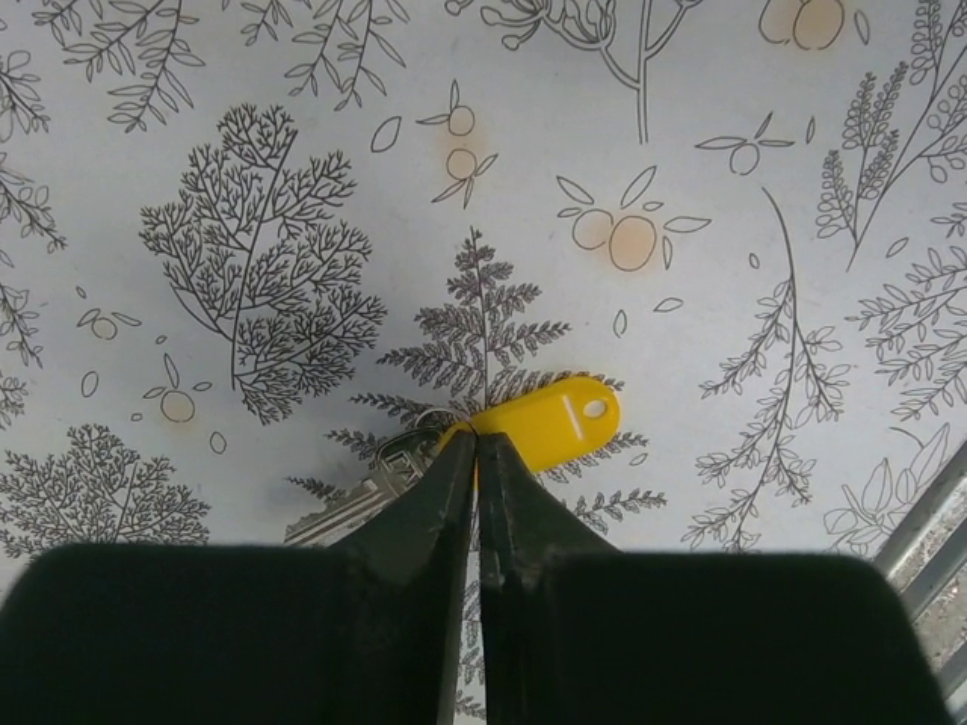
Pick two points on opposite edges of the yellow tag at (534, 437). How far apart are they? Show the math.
Physical span ~ 1.9 cm
Endpoints: (519, 398), (546, 467)
Apparent span = sqrt((546 - 519)**2 + (467 - 398)**2) = 74 px
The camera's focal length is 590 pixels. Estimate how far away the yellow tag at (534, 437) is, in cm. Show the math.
Depth = focal length * physical span / apparent span = 590 * 1.9 / 74 = 15.1 cm
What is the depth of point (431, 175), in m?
0.132
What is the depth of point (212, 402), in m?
0.151
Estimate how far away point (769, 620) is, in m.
0.031
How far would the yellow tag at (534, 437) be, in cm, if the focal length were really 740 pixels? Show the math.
Depth = focal length * physical span / apparent span = 740 * 1.9 / 74 = 19.0 cm
